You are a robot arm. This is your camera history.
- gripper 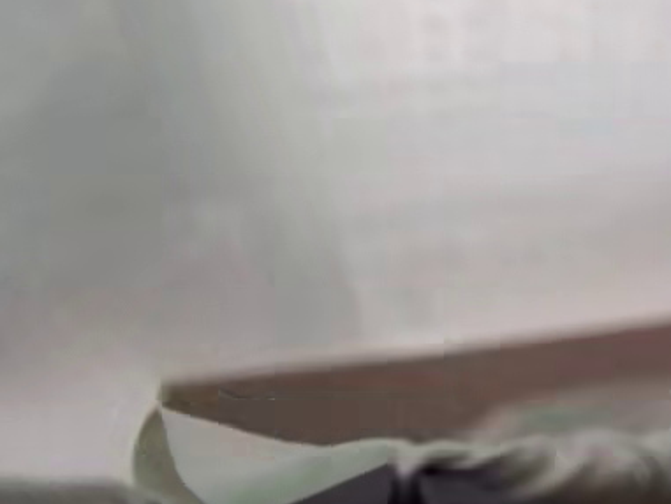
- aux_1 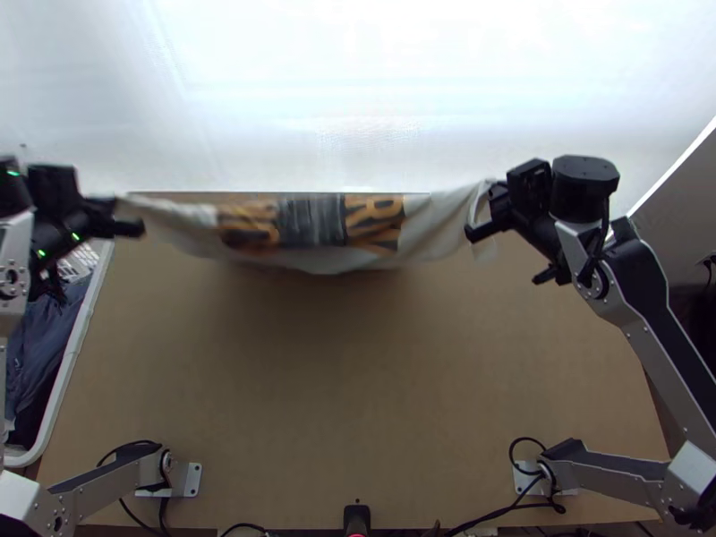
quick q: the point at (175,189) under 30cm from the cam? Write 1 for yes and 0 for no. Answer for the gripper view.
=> 0
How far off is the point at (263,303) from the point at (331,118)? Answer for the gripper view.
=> 20.5cm
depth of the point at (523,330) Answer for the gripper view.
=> 61.1cm
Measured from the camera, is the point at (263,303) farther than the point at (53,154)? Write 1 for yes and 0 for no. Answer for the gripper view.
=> 1
